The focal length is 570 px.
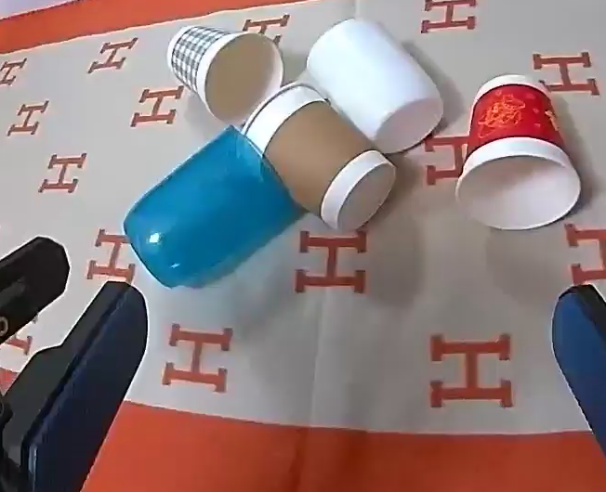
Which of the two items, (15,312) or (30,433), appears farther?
(15,312)

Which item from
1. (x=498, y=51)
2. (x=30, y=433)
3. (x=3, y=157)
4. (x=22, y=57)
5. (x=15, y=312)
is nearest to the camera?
(x=30, y=433)

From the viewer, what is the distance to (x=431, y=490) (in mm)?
294

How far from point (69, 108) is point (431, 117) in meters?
0.38

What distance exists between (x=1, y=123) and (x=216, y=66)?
12.90 inches

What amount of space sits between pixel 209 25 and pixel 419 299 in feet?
1.19

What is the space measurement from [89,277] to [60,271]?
28.7cm

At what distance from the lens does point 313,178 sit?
351 mm

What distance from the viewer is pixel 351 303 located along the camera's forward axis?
362mm

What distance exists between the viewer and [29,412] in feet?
0.27

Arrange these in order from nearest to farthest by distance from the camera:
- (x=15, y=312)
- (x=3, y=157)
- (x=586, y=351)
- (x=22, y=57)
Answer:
(x=586, y=351) < (x=15, y=312) < (x=3, y=157) < (x=22, y=57)

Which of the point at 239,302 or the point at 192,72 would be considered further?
the point at 192,72

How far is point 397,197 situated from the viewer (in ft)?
1.27

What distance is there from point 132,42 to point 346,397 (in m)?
0.44

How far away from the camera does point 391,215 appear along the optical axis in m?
0.38

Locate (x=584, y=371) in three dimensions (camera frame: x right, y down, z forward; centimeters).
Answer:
(5.4, 2.7, 10.1)

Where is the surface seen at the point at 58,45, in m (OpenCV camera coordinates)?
(-0.304, -0.232, 0.620)

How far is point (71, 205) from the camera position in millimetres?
479

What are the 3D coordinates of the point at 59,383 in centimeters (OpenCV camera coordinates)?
(-4.1, 2.4, 8.9)

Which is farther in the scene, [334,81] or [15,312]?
[334,81]

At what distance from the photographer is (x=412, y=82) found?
0.36m

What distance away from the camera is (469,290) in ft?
1.12

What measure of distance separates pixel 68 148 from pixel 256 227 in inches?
10.00
